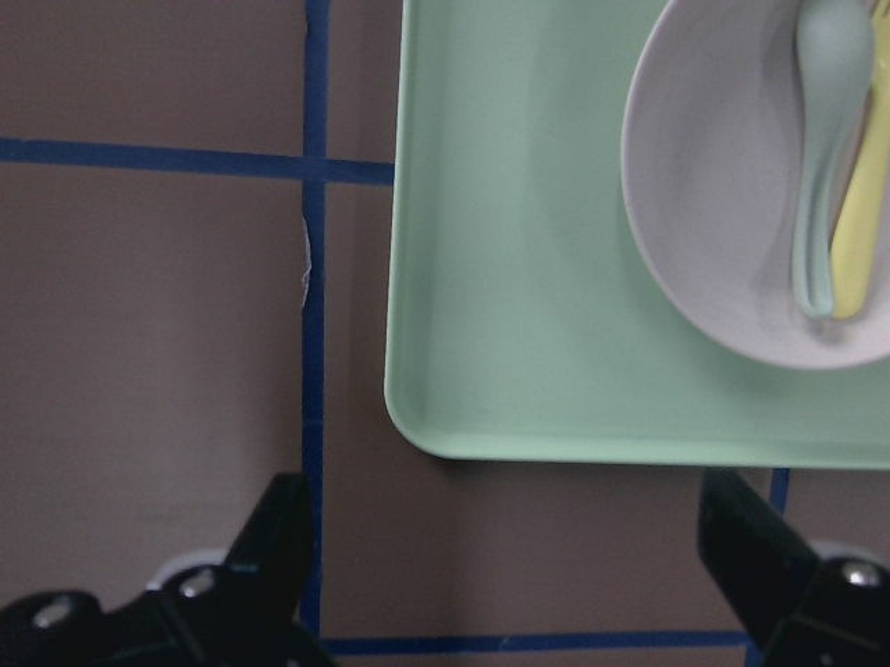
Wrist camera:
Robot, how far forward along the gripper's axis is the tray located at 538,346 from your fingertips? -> 15.0 centimeters from the fingertips.
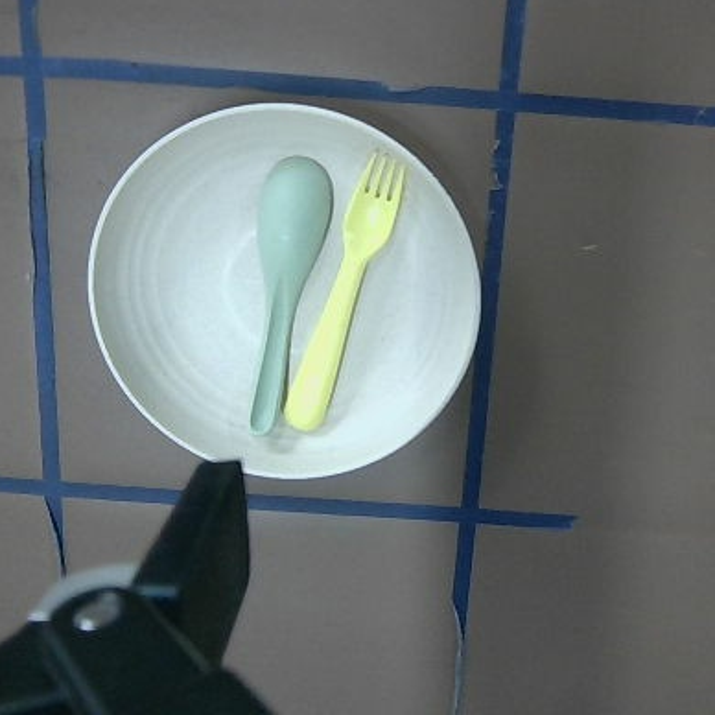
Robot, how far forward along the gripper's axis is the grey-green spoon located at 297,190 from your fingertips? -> 28.8 centimeters from the fingertips.
